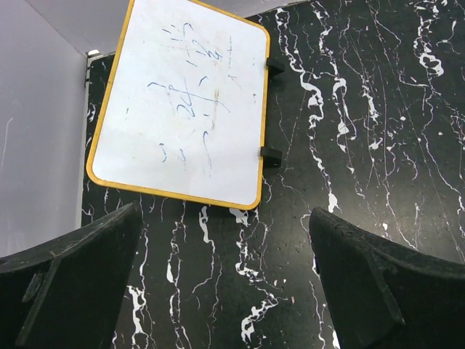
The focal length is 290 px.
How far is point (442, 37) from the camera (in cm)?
41.4
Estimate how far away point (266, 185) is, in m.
0.405
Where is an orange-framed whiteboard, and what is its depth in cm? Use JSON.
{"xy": [179, 134], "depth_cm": 35.5}
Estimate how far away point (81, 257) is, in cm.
9.0
